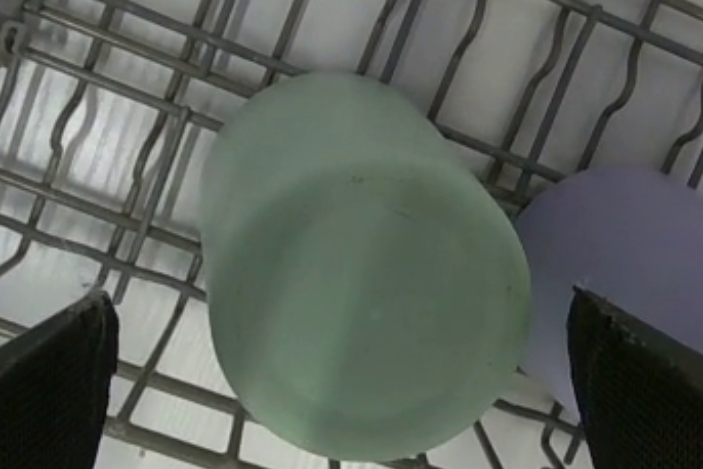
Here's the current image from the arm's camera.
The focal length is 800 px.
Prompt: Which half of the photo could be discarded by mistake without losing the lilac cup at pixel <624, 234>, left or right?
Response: Left.

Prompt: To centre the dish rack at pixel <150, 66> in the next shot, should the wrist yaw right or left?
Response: Left.

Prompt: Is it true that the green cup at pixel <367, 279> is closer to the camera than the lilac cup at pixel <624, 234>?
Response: Yes.

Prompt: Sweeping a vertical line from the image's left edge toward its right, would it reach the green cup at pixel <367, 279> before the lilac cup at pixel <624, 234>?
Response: Yes.

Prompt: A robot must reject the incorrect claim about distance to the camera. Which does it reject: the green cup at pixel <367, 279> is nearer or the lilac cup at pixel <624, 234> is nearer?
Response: The lilac cup is nearer.

